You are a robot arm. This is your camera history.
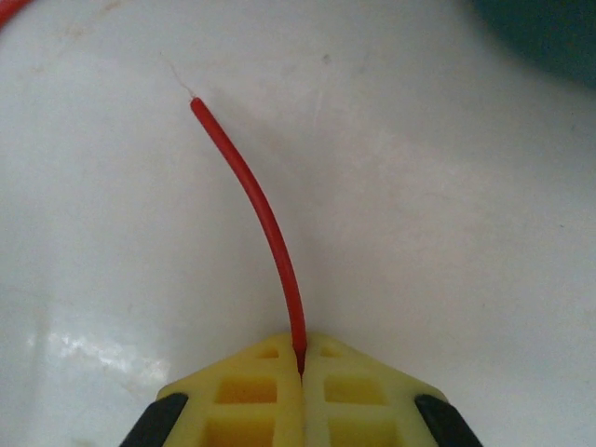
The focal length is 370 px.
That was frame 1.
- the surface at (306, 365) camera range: 2.9 inches.
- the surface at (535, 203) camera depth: 3.6 inches.
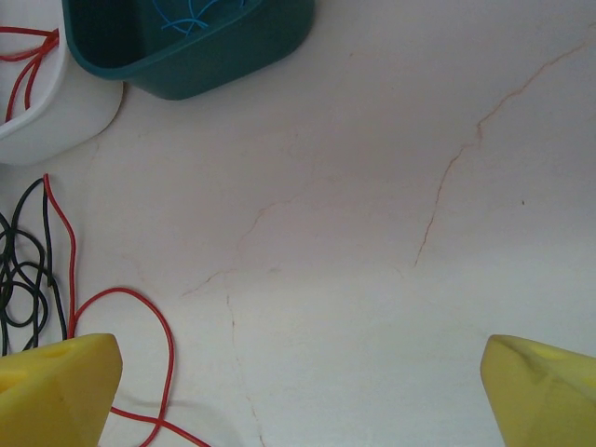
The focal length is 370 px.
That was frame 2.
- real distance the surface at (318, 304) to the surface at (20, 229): 11.1 inches.
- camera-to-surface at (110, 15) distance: 10.6 inches.
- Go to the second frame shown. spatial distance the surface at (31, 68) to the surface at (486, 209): 15.9 inches.
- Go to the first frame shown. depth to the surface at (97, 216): 3.4 inches.
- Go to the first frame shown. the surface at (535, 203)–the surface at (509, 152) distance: 0.6 inches.
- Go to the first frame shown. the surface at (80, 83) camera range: 3.2 inches.
